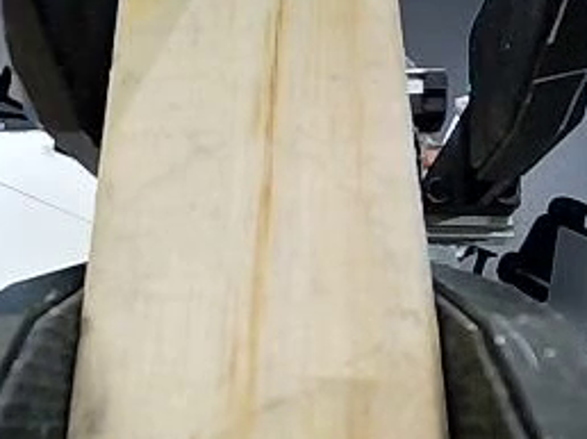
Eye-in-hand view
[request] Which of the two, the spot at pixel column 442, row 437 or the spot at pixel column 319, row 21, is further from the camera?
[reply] The spot at pixel column 319, row 21 is the more distant one.
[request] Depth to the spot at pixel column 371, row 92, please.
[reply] That's 9.2 centimetres.
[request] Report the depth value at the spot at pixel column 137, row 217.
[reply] Maybe 8.4 centimetres.
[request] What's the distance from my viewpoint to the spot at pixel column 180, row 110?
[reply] 9.1 centimetres, roughly.
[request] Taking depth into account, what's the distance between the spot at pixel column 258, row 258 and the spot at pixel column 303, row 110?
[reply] Roughly 2.2 centimetres in a straight line.
